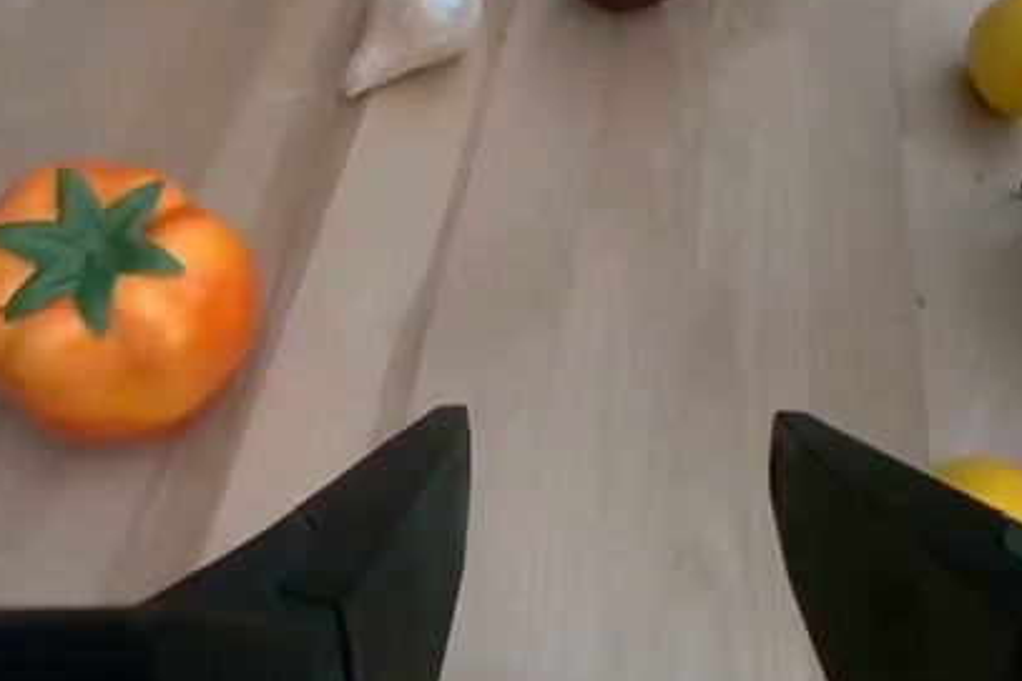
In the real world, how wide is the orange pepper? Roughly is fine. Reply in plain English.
Looks like 7 centimetres.

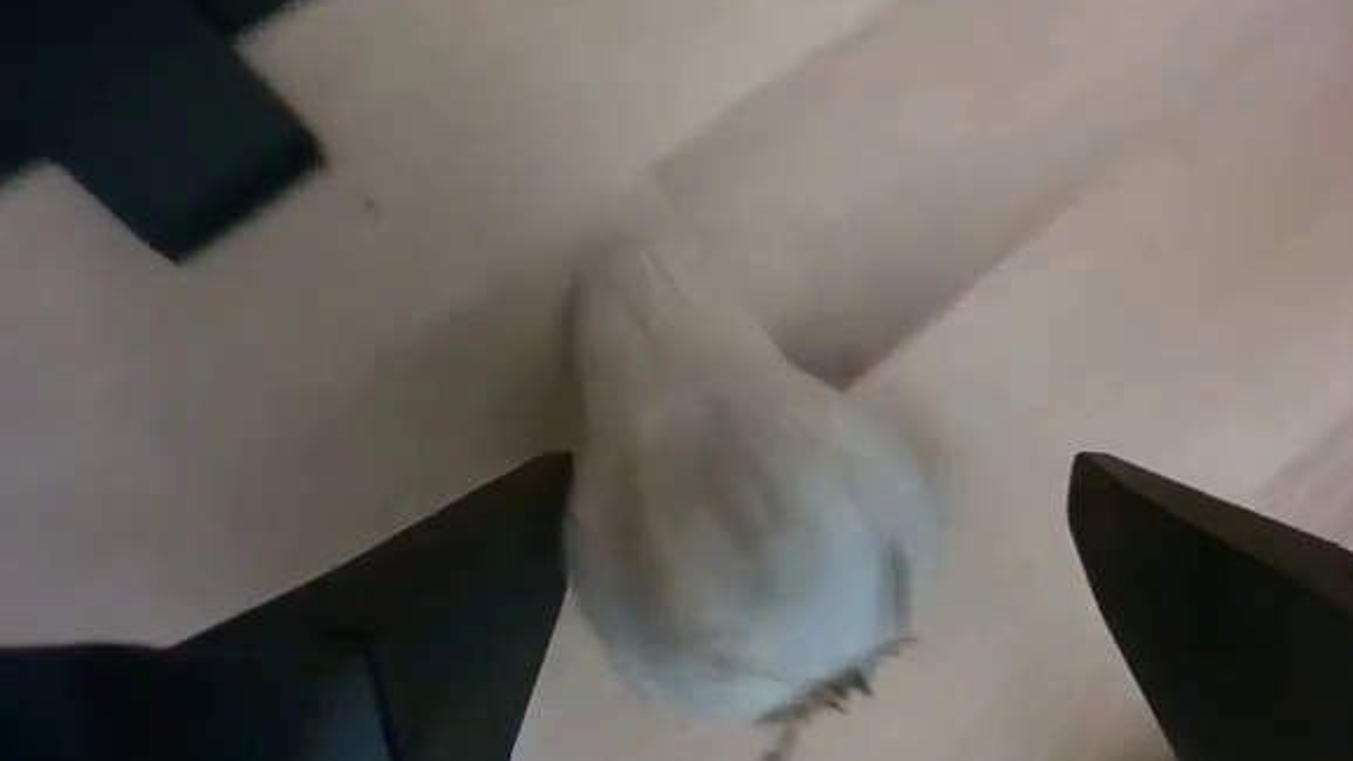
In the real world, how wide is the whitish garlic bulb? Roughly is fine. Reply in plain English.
Looks like 5 centimetres.

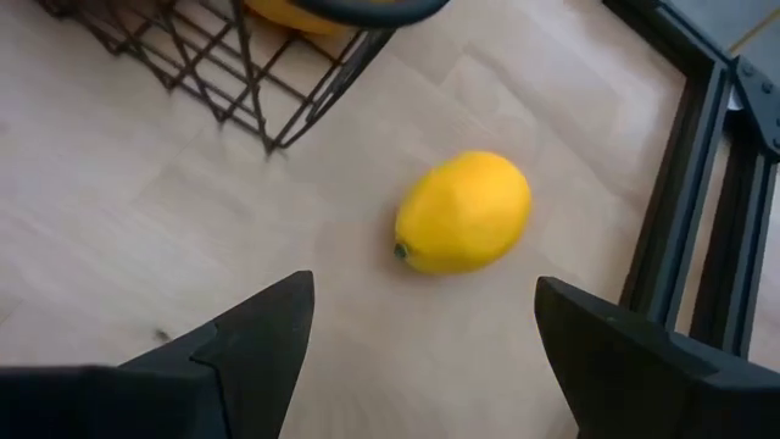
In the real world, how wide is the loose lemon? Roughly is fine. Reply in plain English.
Looks like 6 centimetres.

